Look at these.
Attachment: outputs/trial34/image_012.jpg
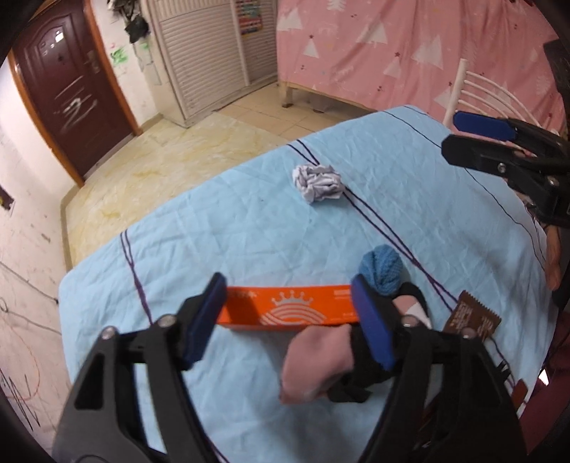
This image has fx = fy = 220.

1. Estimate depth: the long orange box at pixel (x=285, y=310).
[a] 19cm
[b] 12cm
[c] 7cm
[b] 12cm
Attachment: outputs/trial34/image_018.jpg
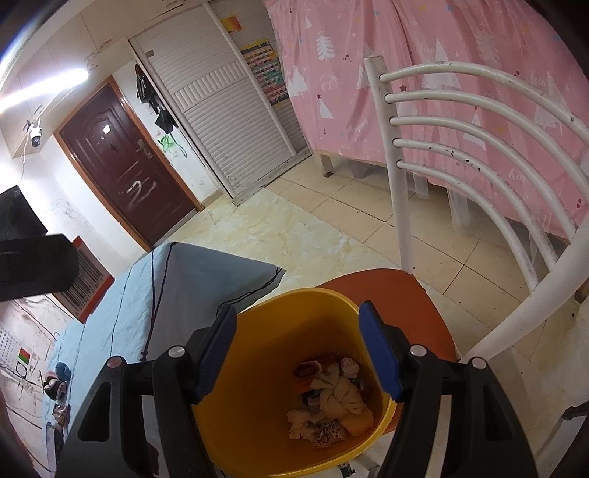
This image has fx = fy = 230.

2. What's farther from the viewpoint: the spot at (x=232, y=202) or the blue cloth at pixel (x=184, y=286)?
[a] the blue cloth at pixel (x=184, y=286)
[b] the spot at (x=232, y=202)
[b] the spot at (x=232, y=202)
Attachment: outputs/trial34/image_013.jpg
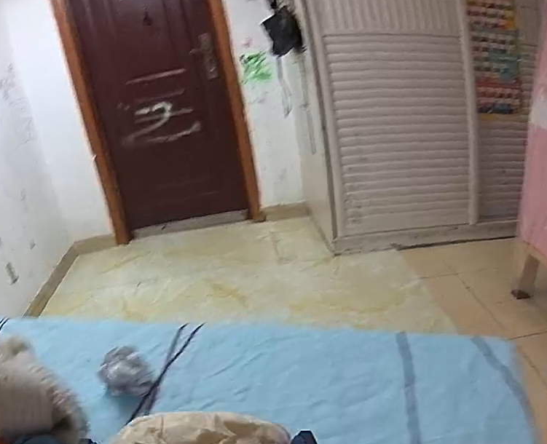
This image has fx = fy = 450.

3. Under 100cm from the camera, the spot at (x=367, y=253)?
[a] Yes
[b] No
[b] No
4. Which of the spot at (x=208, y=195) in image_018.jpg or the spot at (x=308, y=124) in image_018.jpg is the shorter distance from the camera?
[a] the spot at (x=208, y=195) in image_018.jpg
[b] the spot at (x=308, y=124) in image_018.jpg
[b] the spot at (x=308, y=124) in image_018.jpg
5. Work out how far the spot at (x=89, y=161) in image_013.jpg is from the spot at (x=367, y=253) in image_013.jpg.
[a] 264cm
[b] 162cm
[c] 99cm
[b] 162cm
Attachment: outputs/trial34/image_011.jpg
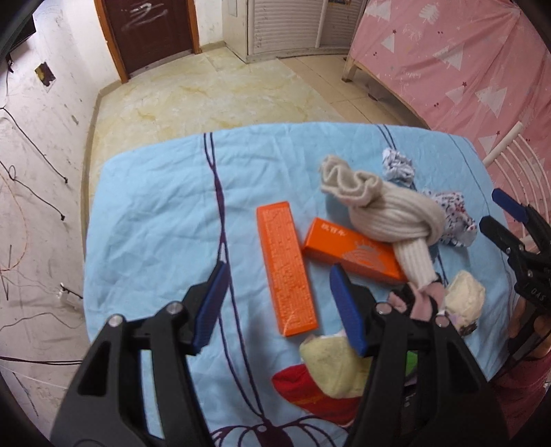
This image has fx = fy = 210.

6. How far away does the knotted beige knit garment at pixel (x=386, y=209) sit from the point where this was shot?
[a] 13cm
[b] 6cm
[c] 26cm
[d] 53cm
[a] 13cm
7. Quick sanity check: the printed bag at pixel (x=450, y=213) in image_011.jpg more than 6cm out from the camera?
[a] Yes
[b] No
[a] Yes
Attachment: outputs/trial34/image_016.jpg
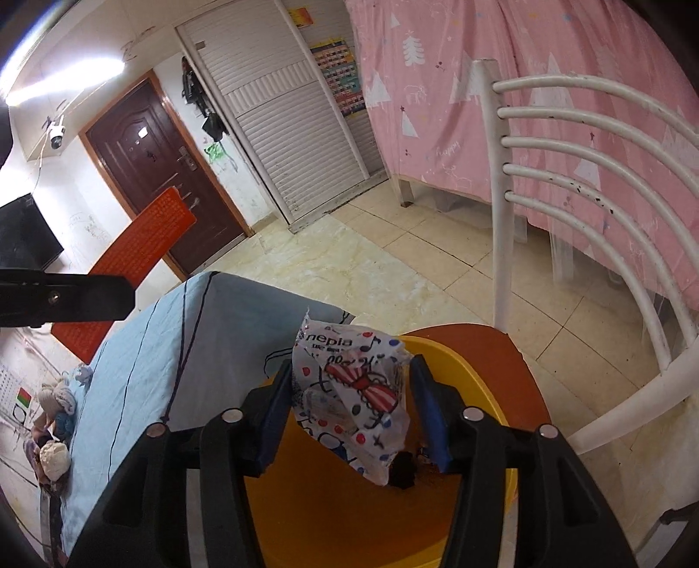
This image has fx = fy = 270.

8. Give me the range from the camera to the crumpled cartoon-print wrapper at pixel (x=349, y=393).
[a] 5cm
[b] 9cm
[b] 9cm
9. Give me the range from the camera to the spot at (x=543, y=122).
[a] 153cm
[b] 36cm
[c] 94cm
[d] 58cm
[d] 58cm
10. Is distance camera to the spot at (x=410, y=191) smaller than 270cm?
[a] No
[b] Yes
[b] Yes
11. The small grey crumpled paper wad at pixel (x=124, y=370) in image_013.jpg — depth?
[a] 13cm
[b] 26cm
[b] 26cm
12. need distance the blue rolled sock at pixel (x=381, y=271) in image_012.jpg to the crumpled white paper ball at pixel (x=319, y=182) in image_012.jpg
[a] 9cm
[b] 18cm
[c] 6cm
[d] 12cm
[a] 9cm
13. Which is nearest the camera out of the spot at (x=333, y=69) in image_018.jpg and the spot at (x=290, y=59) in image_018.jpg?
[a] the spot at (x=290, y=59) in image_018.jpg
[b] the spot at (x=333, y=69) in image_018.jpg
[b] the spot at (x=333, y=69) in image_018.jpg
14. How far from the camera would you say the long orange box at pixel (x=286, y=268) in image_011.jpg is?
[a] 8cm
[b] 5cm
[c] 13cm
[c] 13cm
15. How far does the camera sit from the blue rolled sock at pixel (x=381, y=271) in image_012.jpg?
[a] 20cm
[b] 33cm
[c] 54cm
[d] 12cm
[d] 12cm
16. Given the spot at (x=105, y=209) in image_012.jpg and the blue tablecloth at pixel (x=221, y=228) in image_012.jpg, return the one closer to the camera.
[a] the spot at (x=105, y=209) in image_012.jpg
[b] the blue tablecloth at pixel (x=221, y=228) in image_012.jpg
[b] the blue tablecloth at pixel (x=221, y=228) in image_012.jpg
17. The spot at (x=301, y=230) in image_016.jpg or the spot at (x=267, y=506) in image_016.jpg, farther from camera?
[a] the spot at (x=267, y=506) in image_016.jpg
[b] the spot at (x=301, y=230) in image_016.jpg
[b] the spot at (x=301, y=230) in image_016.jpg
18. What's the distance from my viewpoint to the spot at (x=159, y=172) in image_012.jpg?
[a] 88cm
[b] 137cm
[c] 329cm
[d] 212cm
[b] 137cm
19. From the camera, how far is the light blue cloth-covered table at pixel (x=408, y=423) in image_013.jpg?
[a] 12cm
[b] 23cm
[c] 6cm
[b] 23cm
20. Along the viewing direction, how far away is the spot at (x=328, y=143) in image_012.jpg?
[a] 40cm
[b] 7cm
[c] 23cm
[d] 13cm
[c] 23cm
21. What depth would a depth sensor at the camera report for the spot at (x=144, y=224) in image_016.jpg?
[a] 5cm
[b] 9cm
[b] 9cm
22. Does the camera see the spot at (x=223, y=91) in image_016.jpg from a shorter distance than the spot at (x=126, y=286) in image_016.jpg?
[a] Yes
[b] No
[b] No
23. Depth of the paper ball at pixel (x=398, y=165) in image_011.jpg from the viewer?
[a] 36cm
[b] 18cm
[b] 18cm
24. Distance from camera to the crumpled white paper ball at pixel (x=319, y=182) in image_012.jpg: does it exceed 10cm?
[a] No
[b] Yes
[b] Yes
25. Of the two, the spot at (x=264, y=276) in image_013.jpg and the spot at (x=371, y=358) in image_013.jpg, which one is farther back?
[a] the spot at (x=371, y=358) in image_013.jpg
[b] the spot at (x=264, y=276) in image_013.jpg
[b] the spot at (x=264, y=276) in image_013.jpg
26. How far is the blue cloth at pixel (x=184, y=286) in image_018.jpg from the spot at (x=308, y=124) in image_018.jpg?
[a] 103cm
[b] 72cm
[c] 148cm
[c] 148cm
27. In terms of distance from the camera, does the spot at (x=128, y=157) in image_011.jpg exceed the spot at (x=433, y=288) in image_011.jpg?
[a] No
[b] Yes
[b] Yes
